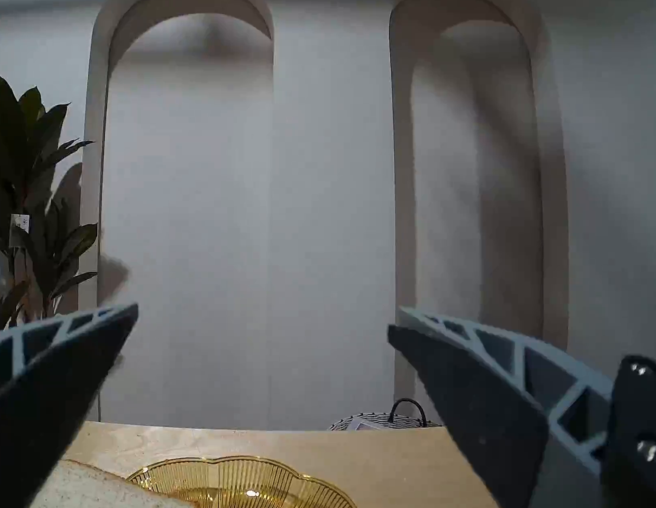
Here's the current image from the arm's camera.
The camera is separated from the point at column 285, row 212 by 157 cm.
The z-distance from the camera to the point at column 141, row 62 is 162 cm.
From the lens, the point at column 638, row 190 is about 179 cm away.
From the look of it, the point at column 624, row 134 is 177 cm from the camera.
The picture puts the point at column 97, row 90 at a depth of 151 cm.
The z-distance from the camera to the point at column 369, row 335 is 164 cm.
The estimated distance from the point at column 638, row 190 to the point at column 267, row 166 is 174 cm.
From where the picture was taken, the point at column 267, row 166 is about 173 cm away.
